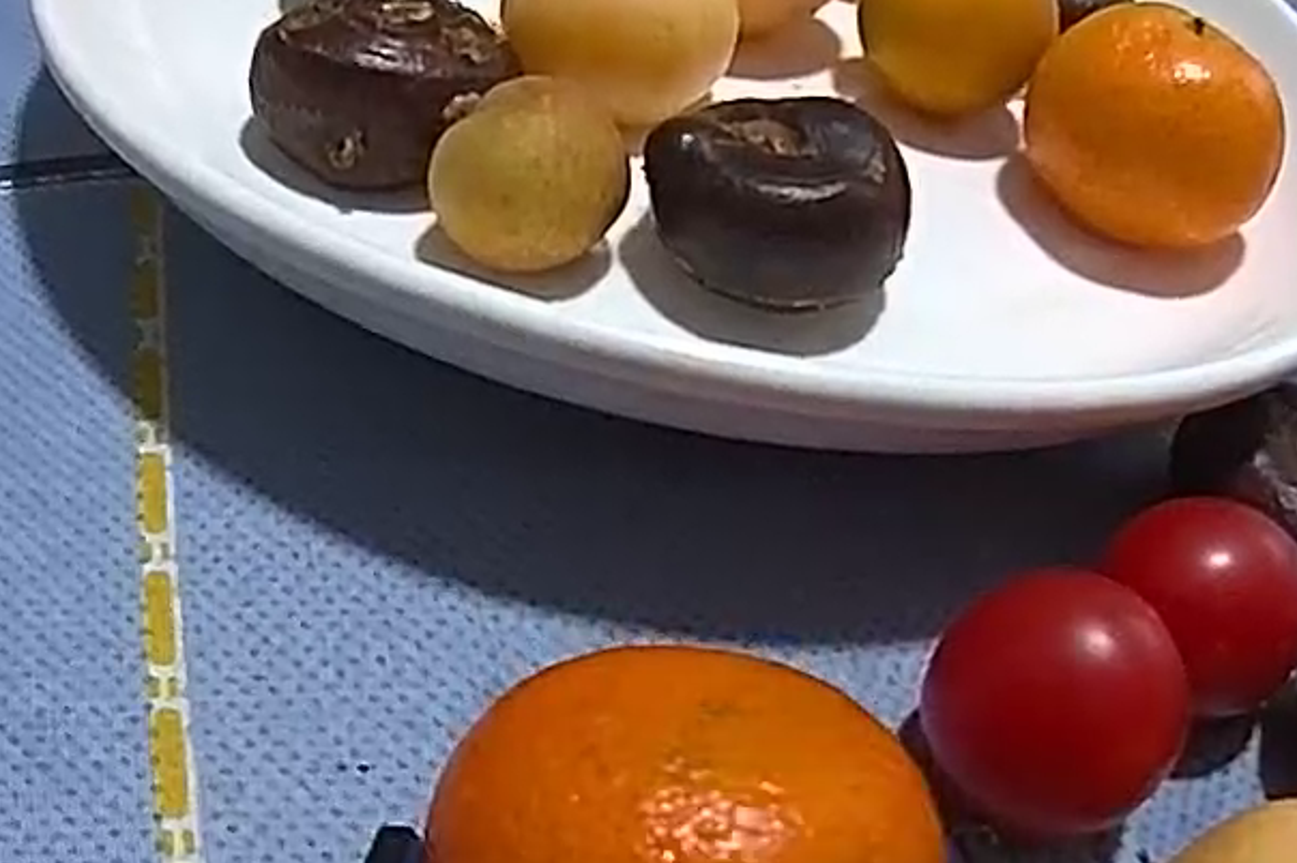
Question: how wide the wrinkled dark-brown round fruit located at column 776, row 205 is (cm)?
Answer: 3.7 cm

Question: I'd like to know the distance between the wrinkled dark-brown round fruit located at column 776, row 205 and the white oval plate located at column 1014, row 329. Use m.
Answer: 0.049 m

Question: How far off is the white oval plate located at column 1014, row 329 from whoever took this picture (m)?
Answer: 0.203 m

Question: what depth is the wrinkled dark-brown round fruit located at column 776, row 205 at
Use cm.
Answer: 17.7 cm

